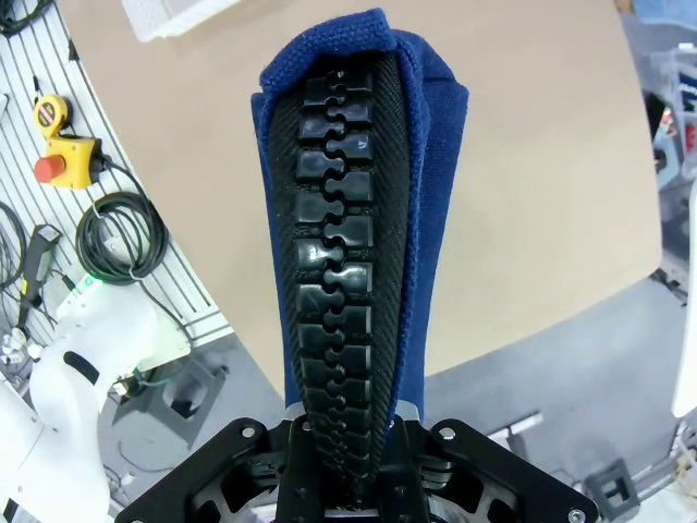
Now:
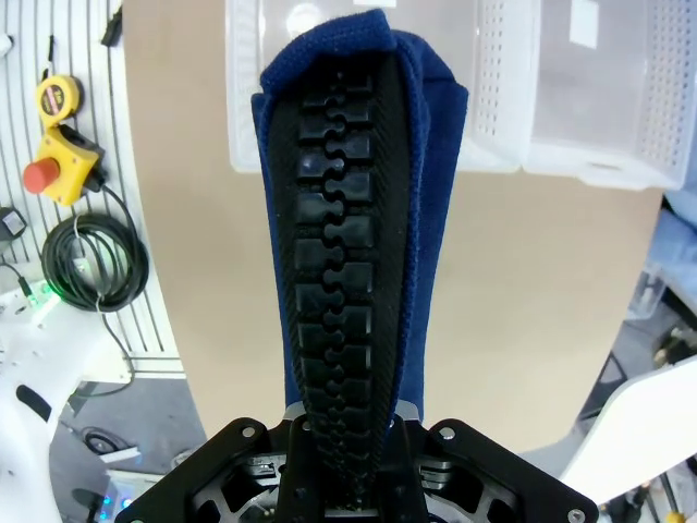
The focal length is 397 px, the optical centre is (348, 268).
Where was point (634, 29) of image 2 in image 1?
out of view
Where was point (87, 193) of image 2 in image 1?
[97, 177]
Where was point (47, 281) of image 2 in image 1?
[88, 273]
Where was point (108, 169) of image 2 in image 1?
[108, 152]
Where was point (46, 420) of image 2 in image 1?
[93, 382]
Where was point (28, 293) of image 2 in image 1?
[73, 287]
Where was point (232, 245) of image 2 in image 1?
[192, 131]
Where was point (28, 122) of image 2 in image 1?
[38, 148]
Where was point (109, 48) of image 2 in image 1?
[77, 62]
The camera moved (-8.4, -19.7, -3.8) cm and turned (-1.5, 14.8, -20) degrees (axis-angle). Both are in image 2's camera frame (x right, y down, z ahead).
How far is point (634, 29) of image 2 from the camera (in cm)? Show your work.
Match in image 1: out of view, so can't triangulate
Depth by eye ~ 28.1 cm
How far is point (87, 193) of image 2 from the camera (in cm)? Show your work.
Match in image 1: (97, 177)
Lens distortion: too large to triangulate
Depth by eye ~ 45.2 cm
